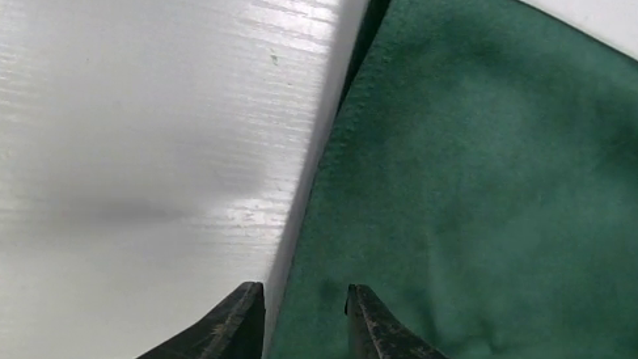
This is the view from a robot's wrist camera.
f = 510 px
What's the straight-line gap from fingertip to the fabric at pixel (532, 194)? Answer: About 124 mm.
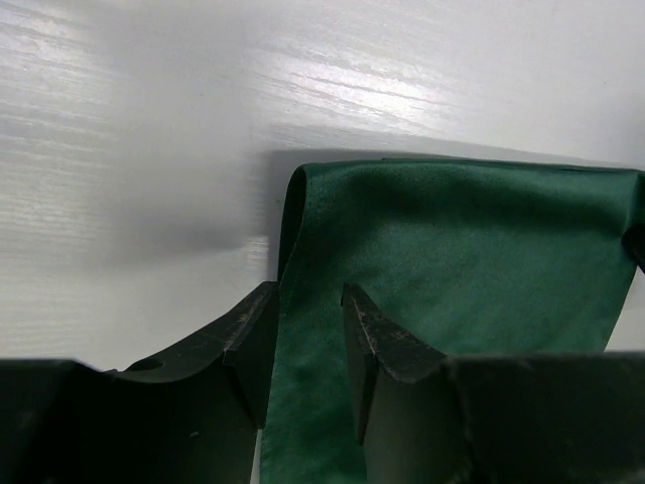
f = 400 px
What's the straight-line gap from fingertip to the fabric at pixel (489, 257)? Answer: About 116 mm.
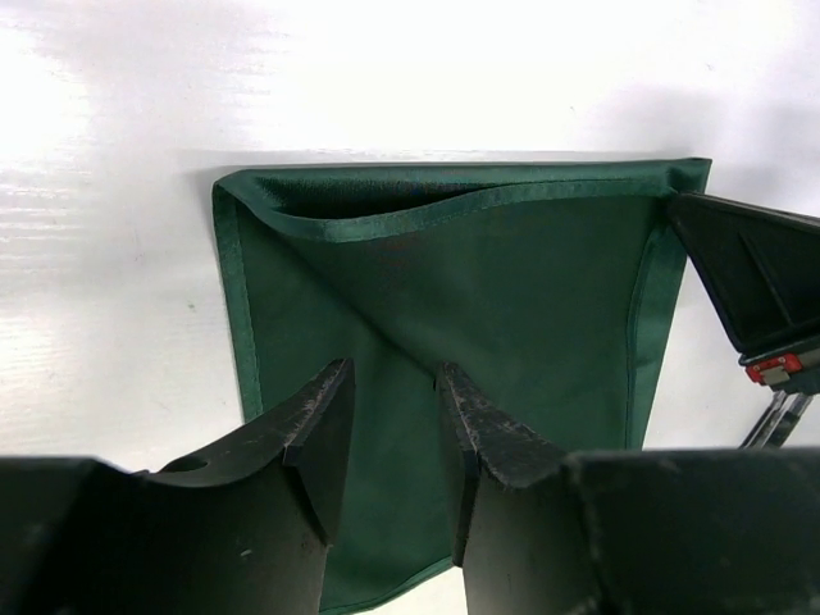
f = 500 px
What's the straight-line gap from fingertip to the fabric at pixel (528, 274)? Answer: About 129 mm.
